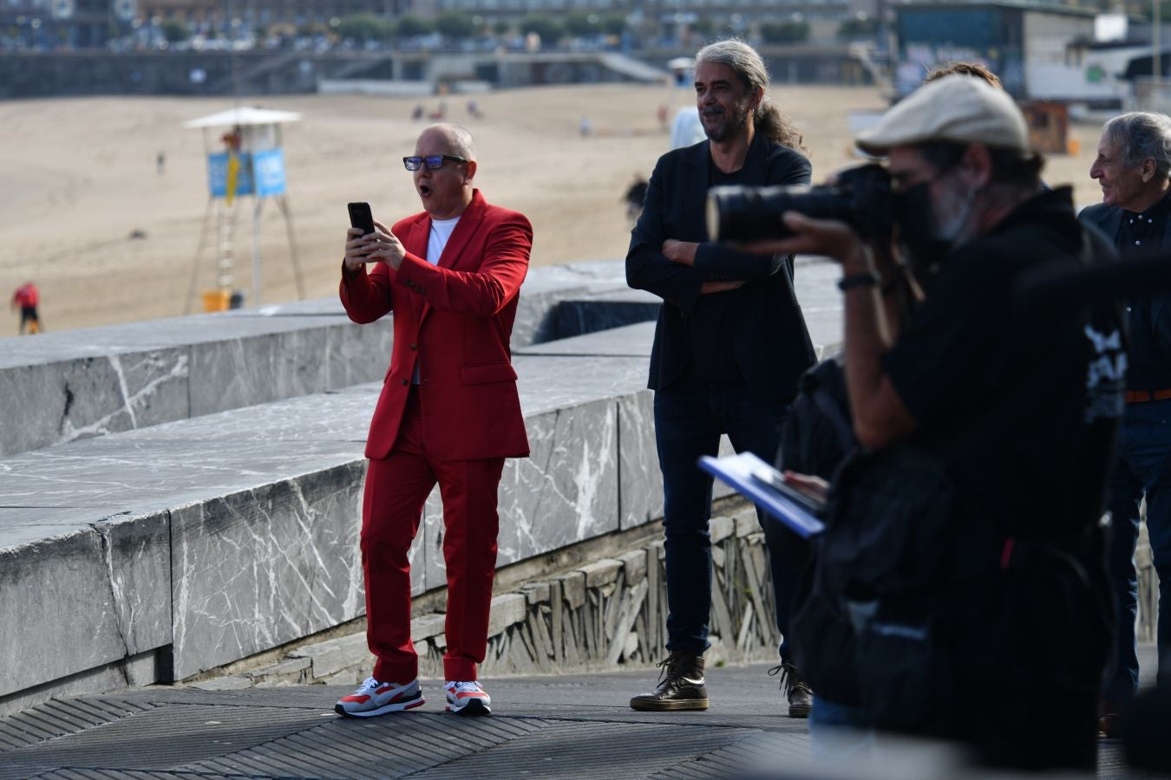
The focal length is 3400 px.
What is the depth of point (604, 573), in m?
13.617
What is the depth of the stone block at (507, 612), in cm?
1261.7
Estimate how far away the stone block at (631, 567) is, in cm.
1405.5
